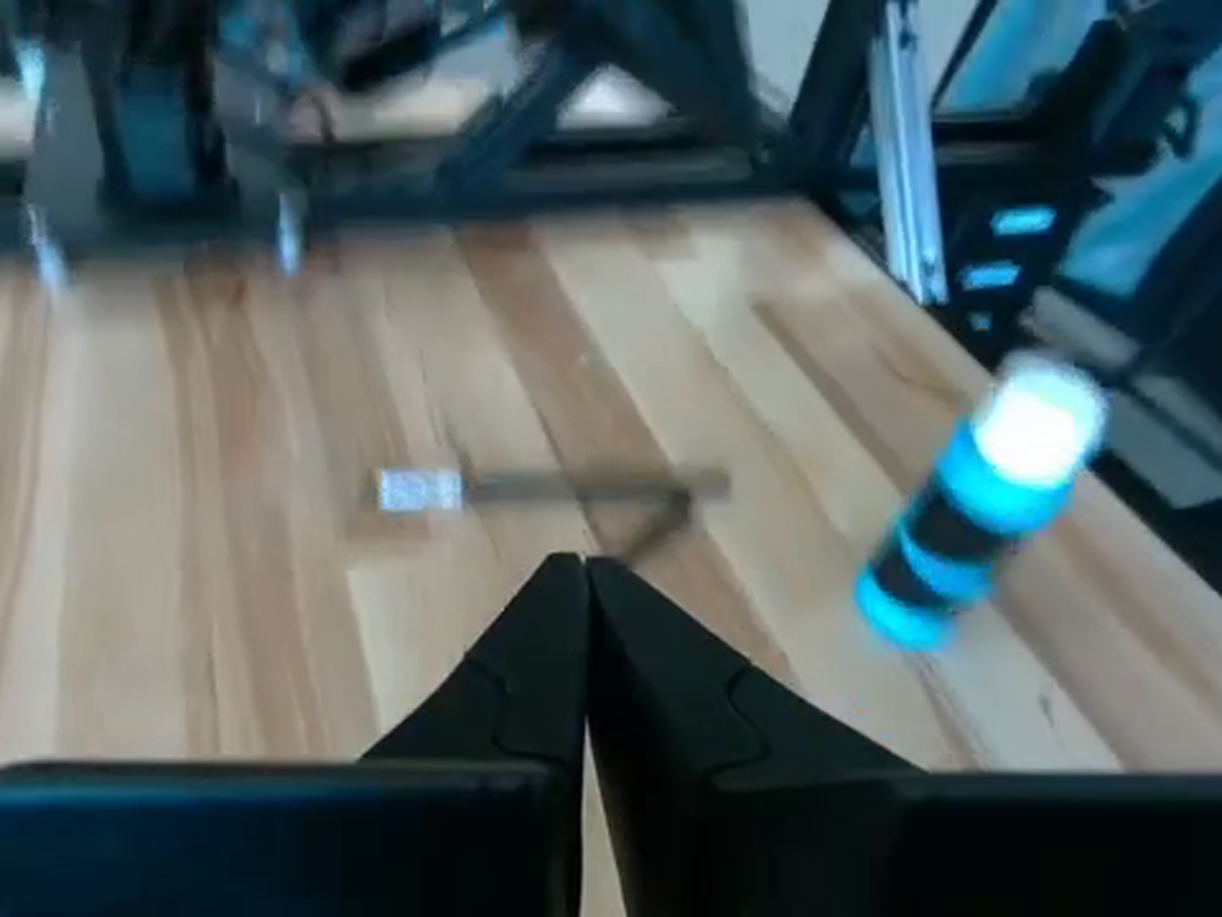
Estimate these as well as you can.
Prompt: To line the teal bottle located at (x=976, y=505) up horizontally with the metal ferrule in the image, which way should it slide, left or right?
Response: left

Prompt: If a zoomed-in crop is centered on the metal ferrule and I want it on the teal bottle located at (x=976, y=505) instead, which way do I slide the crop, left or right?
Response: right

